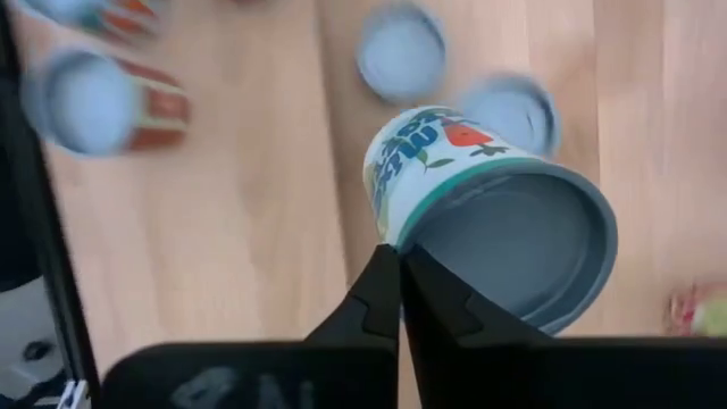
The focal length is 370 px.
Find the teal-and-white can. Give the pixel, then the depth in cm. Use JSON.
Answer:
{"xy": [489, 227], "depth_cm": 10.9}

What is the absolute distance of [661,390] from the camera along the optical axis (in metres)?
0.03

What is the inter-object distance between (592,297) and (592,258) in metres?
0.01

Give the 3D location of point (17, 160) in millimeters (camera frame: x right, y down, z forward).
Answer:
(-314, -38, 329)

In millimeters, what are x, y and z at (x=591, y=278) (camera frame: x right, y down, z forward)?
(67, 22, 106)

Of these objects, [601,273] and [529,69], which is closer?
[601,273]

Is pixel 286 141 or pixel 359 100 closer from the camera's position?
pixel 286 141

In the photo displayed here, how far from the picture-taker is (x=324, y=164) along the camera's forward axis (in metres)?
0.26

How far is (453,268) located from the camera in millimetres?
112

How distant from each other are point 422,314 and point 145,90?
223 millimetres

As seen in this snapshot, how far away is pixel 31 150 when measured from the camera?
327 mm

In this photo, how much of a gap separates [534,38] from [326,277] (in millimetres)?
239

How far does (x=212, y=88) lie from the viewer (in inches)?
10.17

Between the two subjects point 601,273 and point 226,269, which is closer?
point 601,273

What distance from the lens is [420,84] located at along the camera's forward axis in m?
0.26

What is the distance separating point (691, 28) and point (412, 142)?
0.28 metres

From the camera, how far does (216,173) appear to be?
0.874 ft

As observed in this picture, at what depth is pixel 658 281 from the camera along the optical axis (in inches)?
11.45
